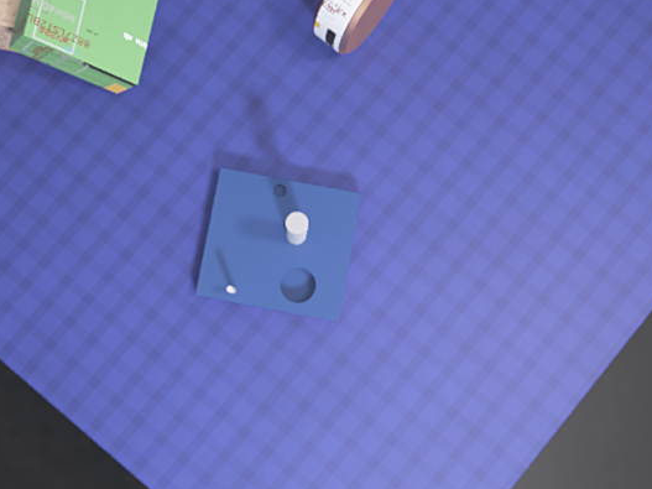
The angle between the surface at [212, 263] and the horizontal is 0 deg.
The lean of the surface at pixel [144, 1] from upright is 51 deg.
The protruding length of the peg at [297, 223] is 6.3 cm.
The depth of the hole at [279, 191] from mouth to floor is 0.4 cm.
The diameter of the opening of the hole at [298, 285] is 3.0 cm.
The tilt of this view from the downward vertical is 8 deg.
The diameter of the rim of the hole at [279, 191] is 1.1 cm.
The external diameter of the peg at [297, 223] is 1.7 cm.
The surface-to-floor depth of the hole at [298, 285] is 1.0 cm.
